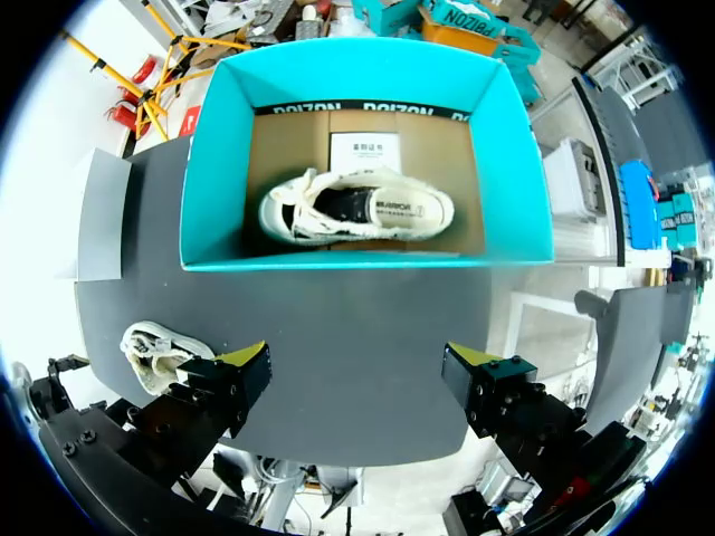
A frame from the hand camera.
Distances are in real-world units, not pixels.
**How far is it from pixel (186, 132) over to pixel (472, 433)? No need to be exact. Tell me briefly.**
Straight line: 1876mm.

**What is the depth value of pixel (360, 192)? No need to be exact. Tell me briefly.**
Roughly 270mm.

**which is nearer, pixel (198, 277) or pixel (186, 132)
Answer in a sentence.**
The nearer one is pixel (198, 277).

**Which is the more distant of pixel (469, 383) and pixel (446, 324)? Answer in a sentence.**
Pixel (446, 324) is the more distant one.

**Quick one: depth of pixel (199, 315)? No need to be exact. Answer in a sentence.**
That's 349mm.

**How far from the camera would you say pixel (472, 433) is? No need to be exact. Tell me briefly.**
Around 363mm.

